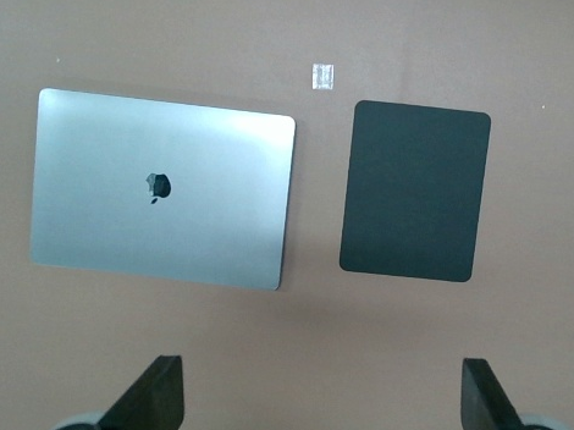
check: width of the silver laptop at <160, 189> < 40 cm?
yep
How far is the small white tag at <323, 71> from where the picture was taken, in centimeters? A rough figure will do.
The small white tag at <323, 71> sits about 56 cm away.
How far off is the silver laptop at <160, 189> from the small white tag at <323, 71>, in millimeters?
240 mm
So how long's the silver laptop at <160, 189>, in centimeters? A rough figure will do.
I'd put the silver laptop at <160, 189> at 31 cm.
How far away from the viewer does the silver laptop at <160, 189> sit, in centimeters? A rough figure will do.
About 57 cm from the camera.
